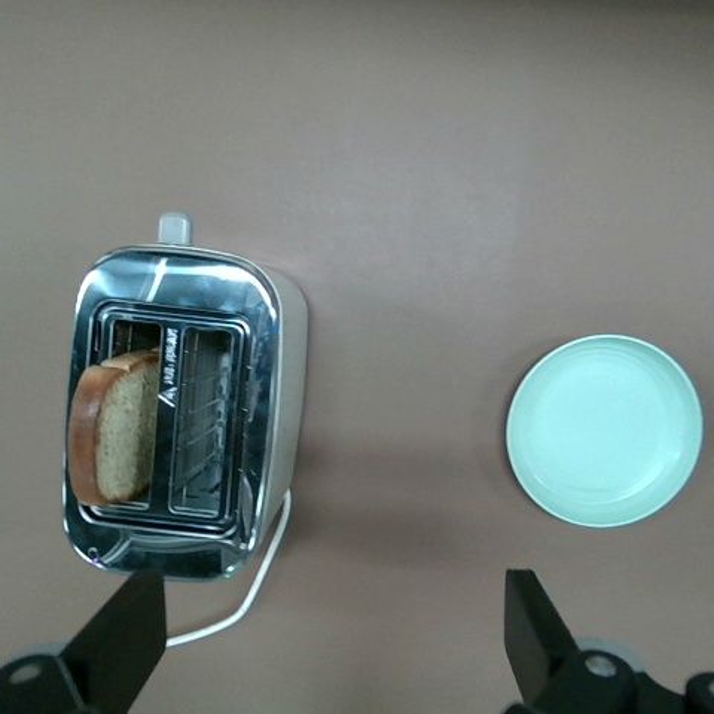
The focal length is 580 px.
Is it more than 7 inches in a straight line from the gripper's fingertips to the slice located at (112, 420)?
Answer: Yes.
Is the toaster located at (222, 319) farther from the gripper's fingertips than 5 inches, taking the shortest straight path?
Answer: Yes.
